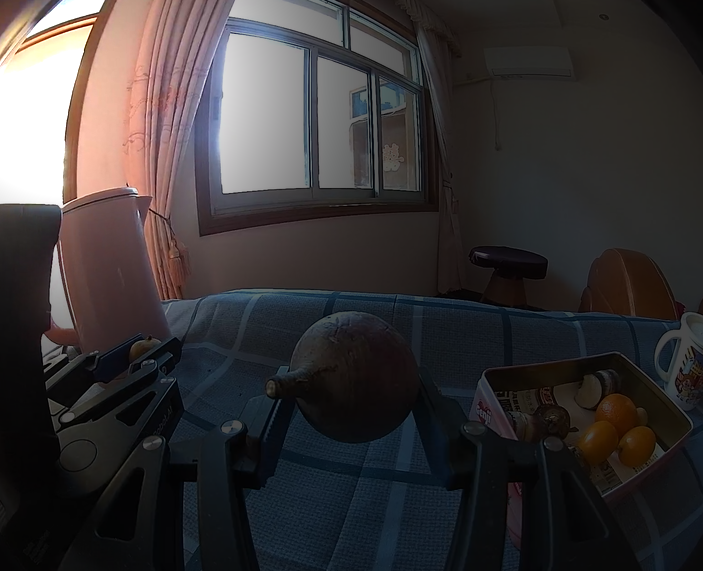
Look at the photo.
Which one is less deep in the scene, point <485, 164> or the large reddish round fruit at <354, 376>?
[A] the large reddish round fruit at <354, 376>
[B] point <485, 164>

[A] the large reddish round fruit at <354, 376>

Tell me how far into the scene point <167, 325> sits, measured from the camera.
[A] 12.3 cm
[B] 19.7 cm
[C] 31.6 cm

[C] 31.6 cm

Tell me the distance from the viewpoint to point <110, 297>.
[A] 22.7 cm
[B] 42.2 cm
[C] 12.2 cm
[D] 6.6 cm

[A] 22.7 cm

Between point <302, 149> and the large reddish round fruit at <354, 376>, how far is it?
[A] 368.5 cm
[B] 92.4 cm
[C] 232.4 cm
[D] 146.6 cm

[D] 146.6 cm

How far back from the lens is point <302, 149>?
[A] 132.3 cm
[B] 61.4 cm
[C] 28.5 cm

[A] 132.3 cm

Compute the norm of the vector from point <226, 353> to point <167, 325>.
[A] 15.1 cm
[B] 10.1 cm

[B] 10.1 cm

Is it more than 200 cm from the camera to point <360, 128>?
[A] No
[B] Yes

[A] No

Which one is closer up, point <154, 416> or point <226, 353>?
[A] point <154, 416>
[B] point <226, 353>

[A] point <154, 416>

